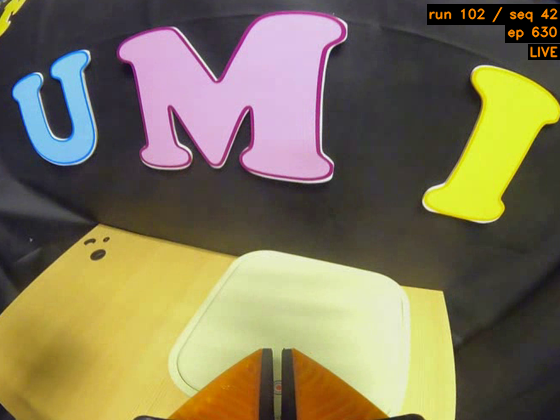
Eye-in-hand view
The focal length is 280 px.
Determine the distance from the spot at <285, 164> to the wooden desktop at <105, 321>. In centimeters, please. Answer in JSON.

{"answer_cm": 53.7}

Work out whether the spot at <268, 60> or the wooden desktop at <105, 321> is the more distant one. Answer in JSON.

{"answer": "wooden desktop at <105, 321>"}

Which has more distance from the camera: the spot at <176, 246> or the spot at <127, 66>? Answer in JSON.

{"answer": "spot at <176, 246>"}

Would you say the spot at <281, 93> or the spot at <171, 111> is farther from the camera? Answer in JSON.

{"answer": "spot at <171, 111>"}

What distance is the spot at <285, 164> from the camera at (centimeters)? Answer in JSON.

{"answer_cm": 41.2}

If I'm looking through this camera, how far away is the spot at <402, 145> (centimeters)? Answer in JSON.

{"answer_cm": 34.3}

